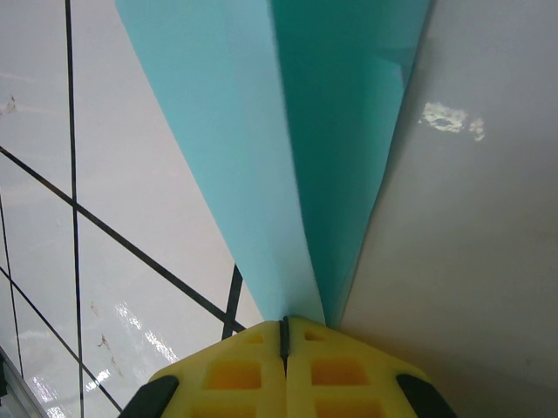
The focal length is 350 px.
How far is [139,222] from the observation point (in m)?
0.128

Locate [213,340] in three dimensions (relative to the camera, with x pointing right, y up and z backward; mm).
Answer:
(-22, -44, -117)

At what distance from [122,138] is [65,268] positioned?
0.318 ft

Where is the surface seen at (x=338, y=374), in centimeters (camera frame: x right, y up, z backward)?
(1.2, -3.4, -7.1)

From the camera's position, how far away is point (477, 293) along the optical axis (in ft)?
0.212

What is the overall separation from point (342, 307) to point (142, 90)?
3.57 inches

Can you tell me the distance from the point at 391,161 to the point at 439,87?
15mm

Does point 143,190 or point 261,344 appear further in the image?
point 143,190

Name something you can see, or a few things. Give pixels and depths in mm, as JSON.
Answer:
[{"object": "turquoise paper", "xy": [261, 131], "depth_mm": 82}]

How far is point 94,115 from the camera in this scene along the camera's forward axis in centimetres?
13.1

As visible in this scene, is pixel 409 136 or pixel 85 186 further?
pixel 85 186

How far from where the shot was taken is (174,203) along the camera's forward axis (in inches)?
4.46

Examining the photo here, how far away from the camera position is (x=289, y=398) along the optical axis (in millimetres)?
56

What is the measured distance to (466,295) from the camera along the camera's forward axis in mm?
66

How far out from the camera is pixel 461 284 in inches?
2.60

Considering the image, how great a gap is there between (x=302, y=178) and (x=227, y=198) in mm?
28

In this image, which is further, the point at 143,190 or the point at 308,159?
the point at 143,190

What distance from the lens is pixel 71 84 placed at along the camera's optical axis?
136mm
